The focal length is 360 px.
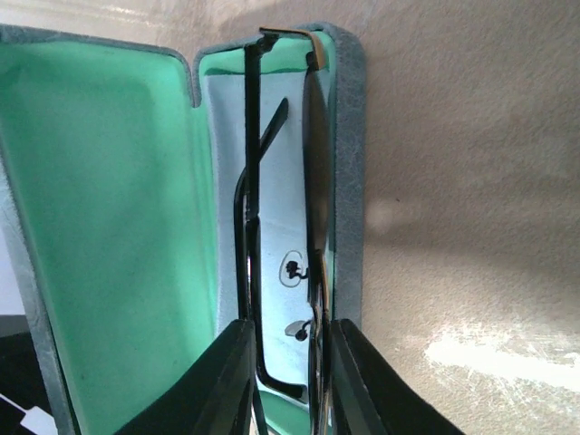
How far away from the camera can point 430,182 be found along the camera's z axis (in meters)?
0.102

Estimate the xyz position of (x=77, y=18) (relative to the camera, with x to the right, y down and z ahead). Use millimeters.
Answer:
(-136, -126, 225)

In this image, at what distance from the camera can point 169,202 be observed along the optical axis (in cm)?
14.7

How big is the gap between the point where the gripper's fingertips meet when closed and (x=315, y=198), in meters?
0.039

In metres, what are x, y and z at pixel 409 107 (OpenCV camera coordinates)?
(0.034, -0.031, 0.101)

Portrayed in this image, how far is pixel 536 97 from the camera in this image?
0.081 m

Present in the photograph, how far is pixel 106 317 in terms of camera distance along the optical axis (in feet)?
0.447

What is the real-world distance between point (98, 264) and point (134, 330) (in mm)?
35

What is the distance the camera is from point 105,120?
12.0 centimetres

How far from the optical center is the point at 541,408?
97 mm

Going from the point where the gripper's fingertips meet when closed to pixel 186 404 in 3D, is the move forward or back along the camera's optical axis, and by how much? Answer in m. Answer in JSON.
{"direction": "back", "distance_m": 0.042}

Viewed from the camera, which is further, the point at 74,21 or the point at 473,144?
the point at 74,21

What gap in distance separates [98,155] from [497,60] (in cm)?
12.2

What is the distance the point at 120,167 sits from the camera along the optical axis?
5.06 inches

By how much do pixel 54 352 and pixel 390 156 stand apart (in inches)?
5.10

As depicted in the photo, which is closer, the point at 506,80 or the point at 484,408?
the point at 506,80

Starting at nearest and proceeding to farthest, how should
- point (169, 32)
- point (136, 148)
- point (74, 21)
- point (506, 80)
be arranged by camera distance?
point (506, 80) < point (136, 148) < point (169, 32) < point (74, 21)

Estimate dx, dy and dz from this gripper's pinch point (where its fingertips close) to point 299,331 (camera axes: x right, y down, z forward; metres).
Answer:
(0.003, 0.014, 0.050)

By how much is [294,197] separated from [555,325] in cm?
8.6

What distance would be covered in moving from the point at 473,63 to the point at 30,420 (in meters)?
0.233

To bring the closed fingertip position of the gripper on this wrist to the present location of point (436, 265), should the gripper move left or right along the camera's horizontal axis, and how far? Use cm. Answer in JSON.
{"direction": "right", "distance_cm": 4.4}

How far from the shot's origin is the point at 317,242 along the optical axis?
0.106 meters

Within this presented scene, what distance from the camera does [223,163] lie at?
0.469 feet

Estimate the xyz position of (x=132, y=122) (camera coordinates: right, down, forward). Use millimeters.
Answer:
(-57, -34, 128)

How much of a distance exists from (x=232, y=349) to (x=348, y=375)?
24mm

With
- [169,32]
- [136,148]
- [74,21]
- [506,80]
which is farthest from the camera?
[74,21]

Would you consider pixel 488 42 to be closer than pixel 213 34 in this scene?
Yes
